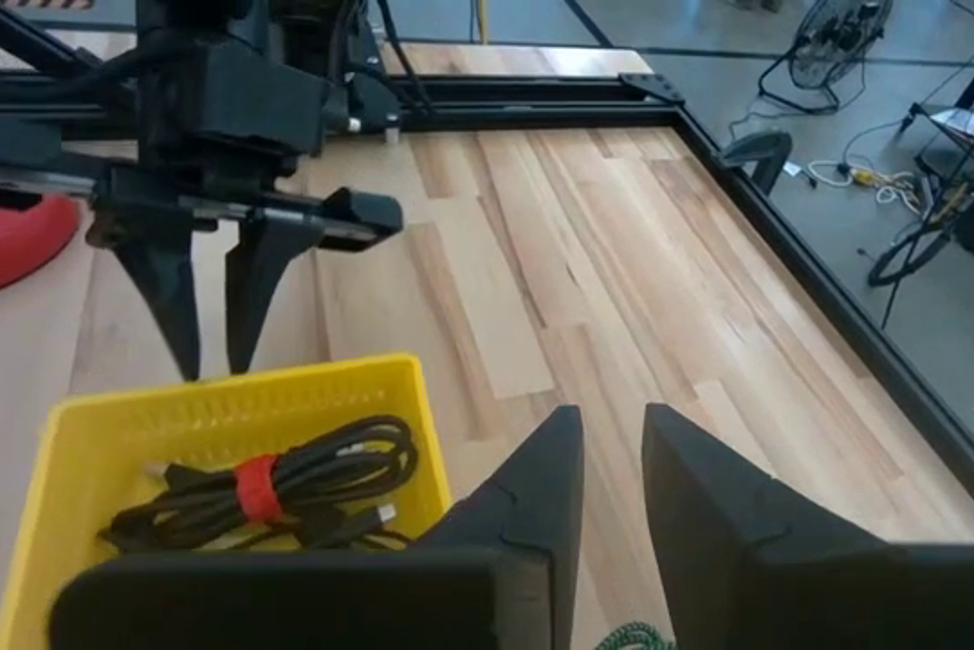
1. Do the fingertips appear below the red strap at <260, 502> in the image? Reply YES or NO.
NO
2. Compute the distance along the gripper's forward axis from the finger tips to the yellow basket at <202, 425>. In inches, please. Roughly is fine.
6 in
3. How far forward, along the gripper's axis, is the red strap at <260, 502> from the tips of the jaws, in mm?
112 mm
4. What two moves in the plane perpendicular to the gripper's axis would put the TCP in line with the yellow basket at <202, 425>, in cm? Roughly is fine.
18 cm to the left, 8 cm down
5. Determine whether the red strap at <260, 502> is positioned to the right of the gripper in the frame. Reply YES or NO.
NO
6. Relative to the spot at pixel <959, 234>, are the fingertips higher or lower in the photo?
lower
